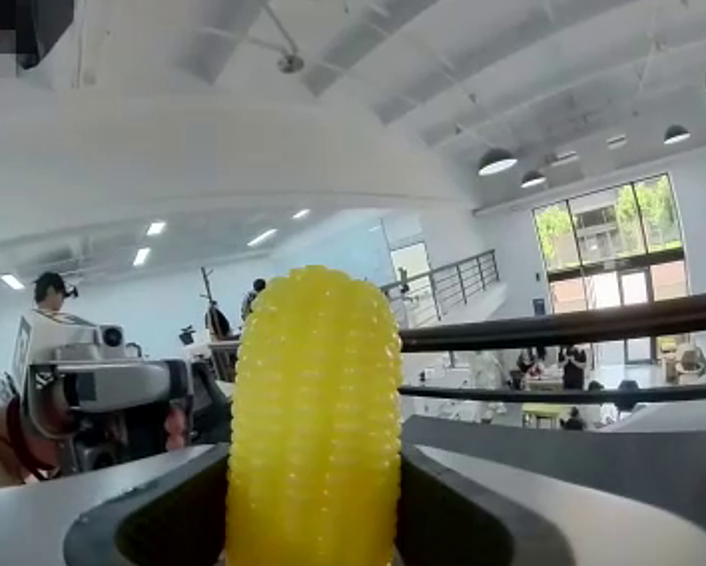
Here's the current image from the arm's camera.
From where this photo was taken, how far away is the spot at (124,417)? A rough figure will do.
about 16 centimetres
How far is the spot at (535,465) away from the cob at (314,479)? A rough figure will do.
about 65 centimetres
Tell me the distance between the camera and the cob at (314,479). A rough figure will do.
about 6 centimetres
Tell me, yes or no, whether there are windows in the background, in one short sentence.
Yes, there are large windows on the right.
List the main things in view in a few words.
Corn cob, gripper jaws, robotic equipment, people, railing, lamps, windows
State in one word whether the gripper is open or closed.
Closed
